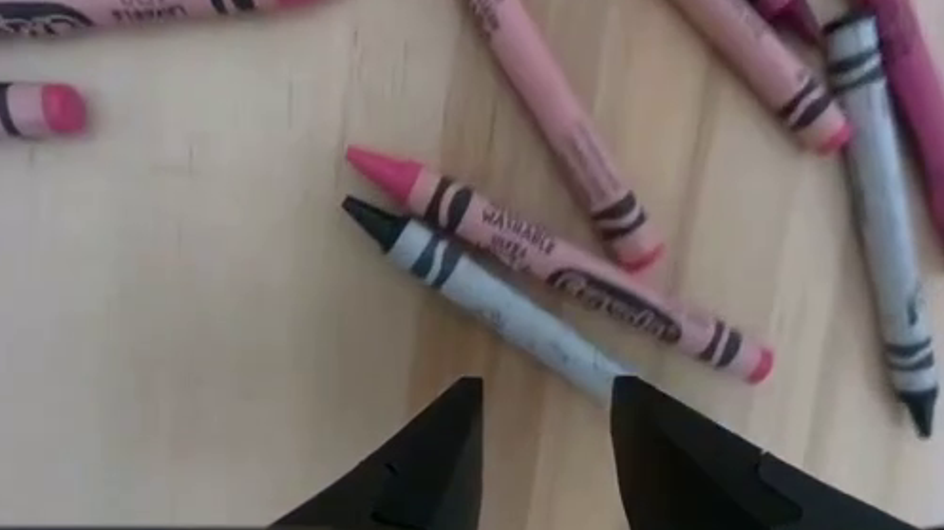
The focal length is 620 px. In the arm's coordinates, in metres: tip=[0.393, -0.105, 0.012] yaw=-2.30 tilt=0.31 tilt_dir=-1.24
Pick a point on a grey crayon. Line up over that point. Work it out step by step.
Grey crayon: at (490, 299)
Spot straight below the gripper: (541, 379)
Gap right in the picture: about -0.011 m
Gap up in the picture: about 0.017 m
Picture right, in the arm's axes = (cos(yaw), sin(yaw)) = (cos(-2.30), sin(-2.30)) = (-0.666, -0.746)
Picture up, in the arm's axes = (-sin(yaw), cos(yaw)) = (0.746, -0.666)
Move = gap right * picture right + gap up * picture up = -0.011 * (-0.666, -0.746) + 0.017 * (0.746, -0.666) = (0.020, -0.003) m
Goal = tip + move = (0.393, -0.105) + (0.020, -0.003) = (0.413, -0.108) m
Distance to move = sqrt(0.020^2 + (-0.003)^2) = 0.02022 m
Already lined up (within 0.02 m)? 0.02022 >= 0.02, so no
